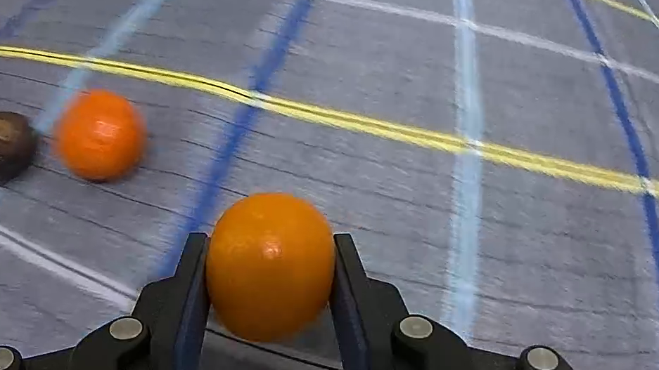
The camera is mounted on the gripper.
[request] I want to know how far the orange at 269,267 is from the camera. In cm, please. No need to be exact.
[reply] About 10cm.
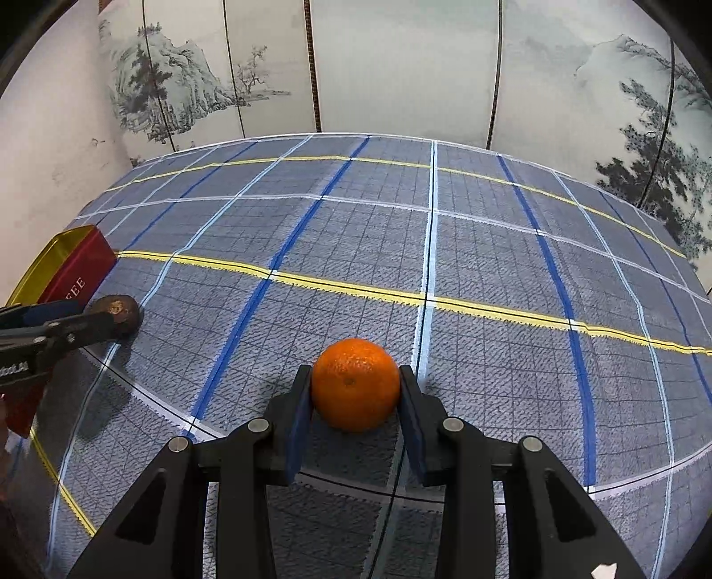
[request] I want to know how far the orange at 354,374 is from the camera. In cm, please. No need to be exact.
[reply] About 10cm.
